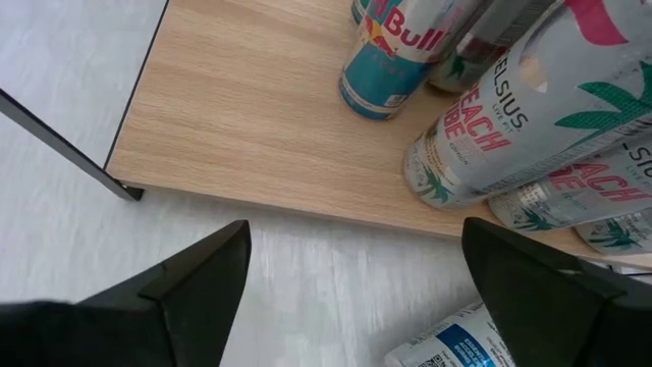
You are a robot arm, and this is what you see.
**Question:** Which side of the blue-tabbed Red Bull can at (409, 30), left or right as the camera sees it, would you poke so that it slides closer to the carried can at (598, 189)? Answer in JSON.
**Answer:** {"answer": "left"}

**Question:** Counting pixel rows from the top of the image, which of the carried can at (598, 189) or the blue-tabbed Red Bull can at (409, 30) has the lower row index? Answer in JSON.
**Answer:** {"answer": "the blue-tabbed Red Bull can"}

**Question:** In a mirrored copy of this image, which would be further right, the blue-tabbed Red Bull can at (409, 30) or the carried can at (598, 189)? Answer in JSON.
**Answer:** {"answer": "the blue-tabbed Red Bull can"}

